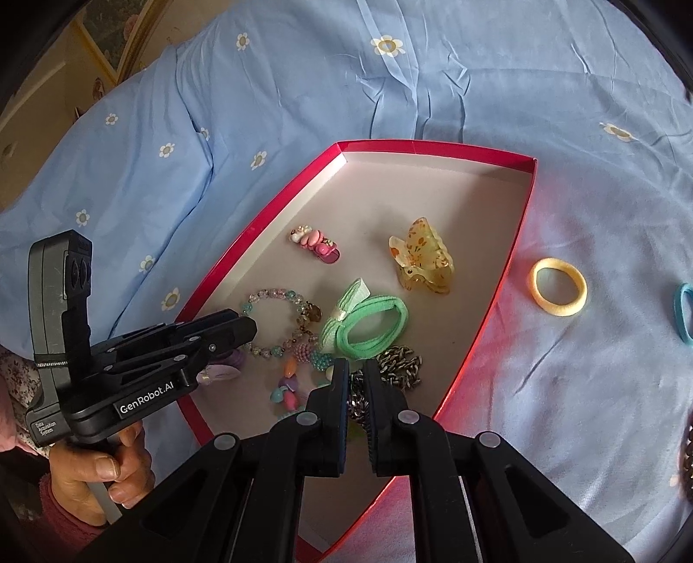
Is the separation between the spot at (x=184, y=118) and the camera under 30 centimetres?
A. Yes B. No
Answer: B. No
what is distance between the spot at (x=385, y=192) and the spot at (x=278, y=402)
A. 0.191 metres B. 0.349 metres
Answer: A. 0.191 metres
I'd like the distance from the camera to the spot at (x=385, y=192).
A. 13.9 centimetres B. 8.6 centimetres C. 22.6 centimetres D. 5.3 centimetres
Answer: C. 22.6 centimetres
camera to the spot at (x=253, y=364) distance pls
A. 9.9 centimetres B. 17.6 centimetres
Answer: B. 17.6 centimetres
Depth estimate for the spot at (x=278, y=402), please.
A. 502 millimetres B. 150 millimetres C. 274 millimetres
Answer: B. 150 millimetres
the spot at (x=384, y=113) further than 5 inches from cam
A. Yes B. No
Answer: A. Yes
